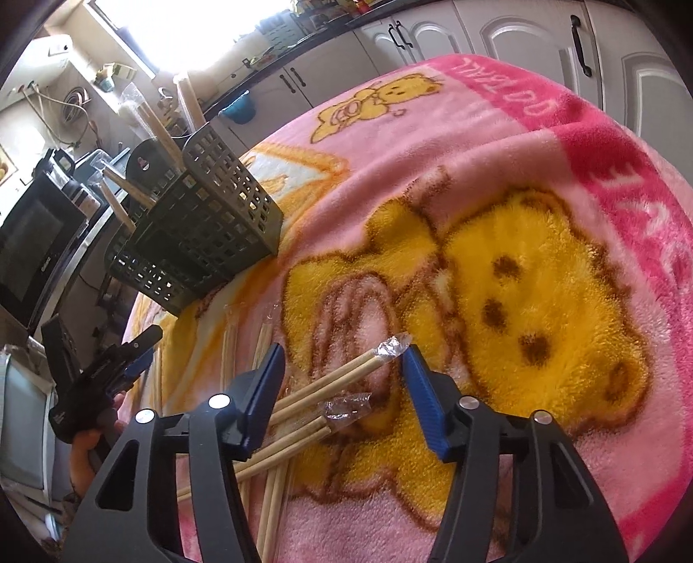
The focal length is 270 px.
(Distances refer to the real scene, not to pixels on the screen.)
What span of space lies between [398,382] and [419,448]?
3.4 cm

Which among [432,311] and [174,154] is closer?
[432,311]

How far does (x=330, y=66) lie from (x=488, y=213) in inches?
54.15

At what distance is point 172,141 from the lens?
0.181 m

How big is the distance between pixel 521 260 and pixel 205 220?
0.705ft

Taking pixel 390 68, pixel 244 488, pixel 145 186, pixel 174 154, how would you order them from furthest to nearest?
pixel 390 68 > pixel 145 186 > pixel 174 154 > pixel 244 488

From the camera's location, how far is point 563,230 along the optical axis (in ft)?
0.346

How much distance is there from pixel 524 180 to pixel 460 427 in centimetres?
14.9

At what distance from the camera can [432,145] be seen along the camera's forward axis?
0.193 m

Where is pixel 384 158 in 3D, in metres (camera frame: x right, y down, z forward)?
(0.035, -0.109, 0.210)

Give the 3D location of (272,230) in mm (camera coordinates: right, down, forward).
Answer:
(-63, -48, 225)

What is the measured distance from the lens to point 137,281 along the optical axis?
0.733 feet

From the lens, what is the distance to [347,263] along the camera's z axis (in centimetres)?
17.2

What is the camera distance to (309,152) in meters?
0.316

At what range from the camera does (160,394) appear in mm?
213

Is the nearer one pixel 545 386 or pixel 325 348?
pixel 545 386

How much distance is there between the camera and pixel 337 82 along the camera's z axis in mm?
1078
